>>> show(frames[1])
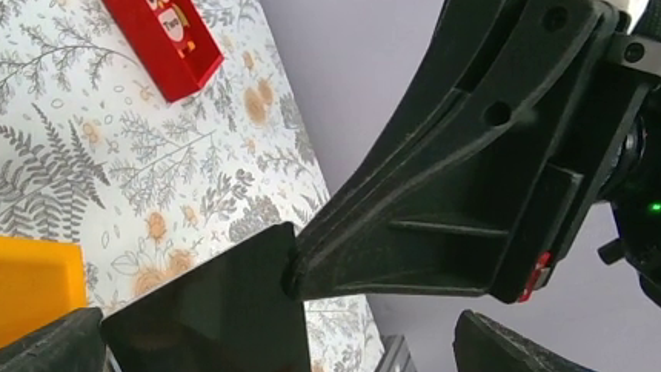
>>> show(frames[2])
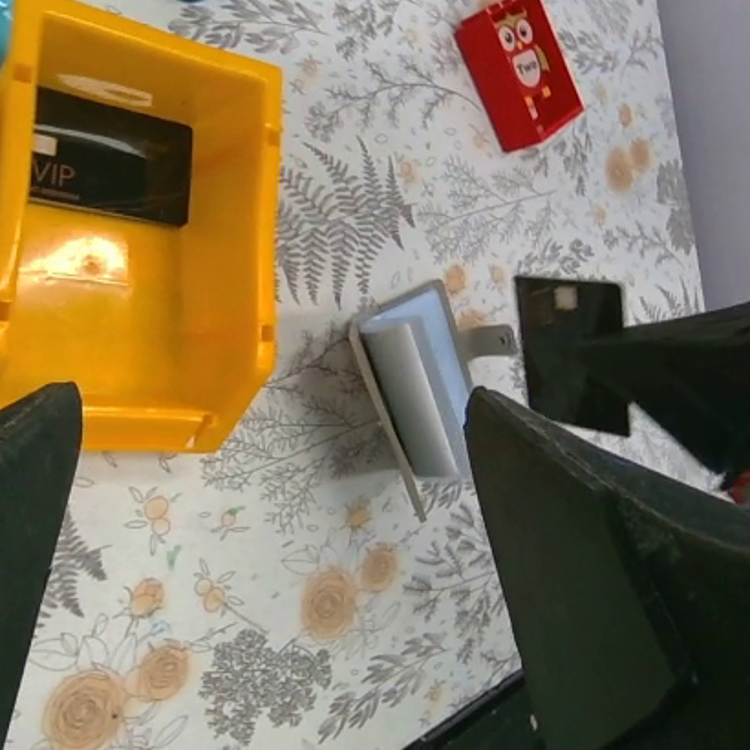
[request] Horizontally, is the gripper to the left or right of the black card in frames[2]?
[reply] right
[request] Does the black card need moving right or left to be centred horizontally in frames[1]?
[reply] right
